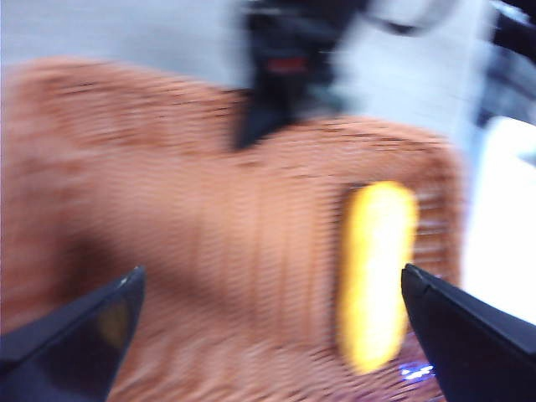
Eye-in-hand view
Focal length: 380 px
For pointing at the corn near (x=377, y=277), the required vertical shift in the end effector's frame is down.
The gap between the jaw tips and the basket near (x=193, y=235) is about 17.5 centimetres.
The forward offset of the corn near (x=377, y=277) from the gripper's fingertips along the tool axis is 13.8 centimetres.
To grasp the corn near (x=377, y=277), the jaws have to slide right.
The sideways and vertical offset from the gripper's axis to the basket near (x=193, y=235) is 6.3 centimetres left and 5.7 centimetres down.
